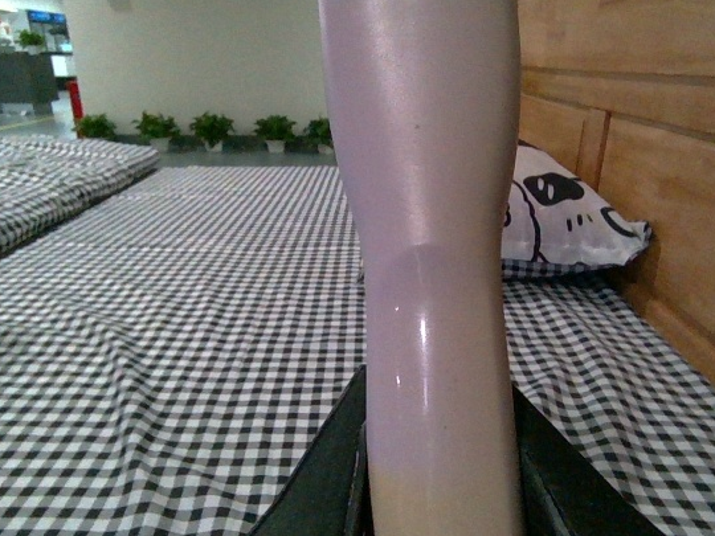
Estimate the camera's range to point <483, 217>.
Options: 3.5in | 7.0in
3.5in
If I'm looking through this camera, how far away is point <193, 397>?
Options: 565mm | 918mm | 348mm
565mm
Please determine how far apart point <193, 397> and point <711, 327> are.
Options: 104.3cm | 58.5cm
58.5cm
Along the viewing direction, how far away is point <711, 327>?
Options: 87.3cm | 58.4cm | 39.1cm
58.4cm
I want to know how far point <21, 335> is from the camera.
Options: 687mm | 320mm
687mm
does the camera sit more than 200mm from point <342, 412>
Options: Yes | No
No
